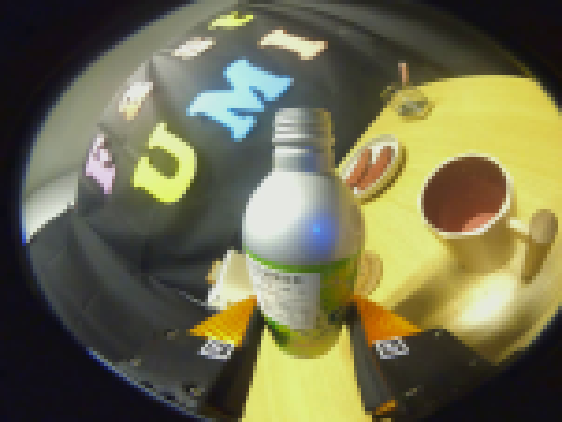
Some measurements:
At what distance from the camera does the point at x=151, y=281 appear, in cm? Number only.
70.1
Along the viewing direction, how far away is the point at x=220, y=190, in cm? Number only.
65.8
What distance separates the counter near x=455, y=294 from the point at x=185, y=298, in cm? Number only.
95.3
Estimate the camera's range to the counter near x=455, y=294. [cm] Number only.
12.9
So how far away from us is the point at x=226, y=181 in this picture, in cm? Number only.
65.2
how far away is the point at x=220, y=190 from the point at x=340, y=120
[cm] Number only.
51.0
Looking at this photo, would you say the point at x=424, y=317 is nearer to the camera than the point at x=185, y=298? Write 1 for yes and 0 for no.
1
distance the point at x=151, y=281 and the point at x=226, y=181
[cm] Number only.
64.3
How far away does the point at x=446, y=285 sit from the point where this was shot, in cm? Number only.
14.6
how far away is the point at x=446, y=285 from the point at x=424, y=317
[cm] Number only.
5.0
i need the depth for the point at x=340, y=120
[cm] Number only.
60.5
